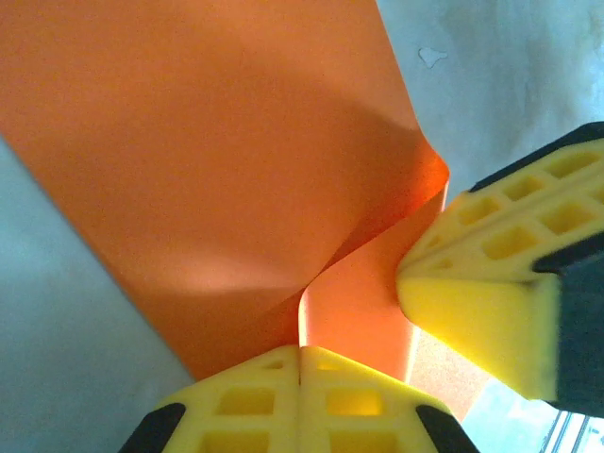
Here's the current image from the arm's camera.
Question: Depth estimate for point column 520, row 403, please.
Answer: 7.3 inches.

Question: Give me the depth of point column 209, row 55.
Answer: Approximately 3.1 inches.

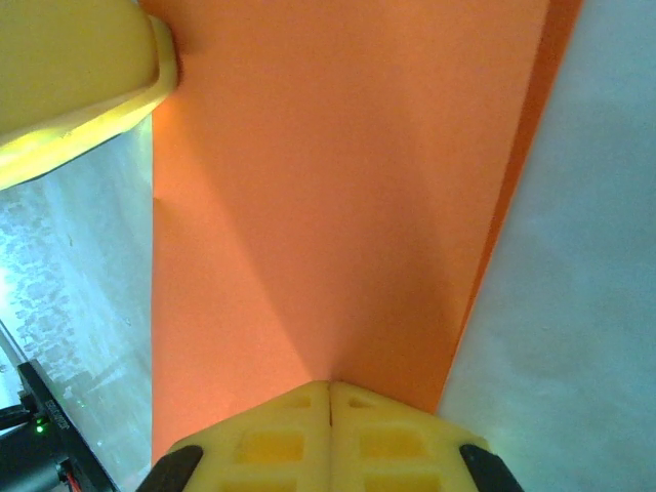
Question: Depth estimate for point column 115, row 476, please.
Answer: 11.3 inches.

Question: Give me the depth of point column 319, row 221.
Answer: Approximately 3.2 inches.

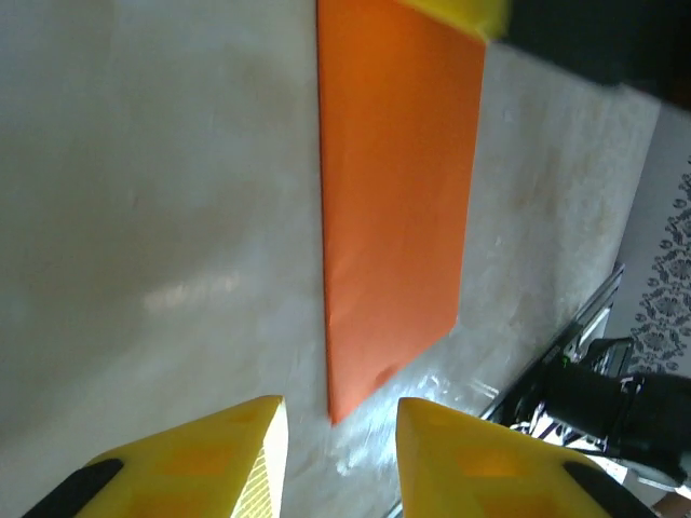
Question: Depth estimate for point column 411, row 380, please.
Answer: 8.6 inches.

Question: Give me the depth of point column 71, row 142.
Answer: Approximately 3.2 inches.

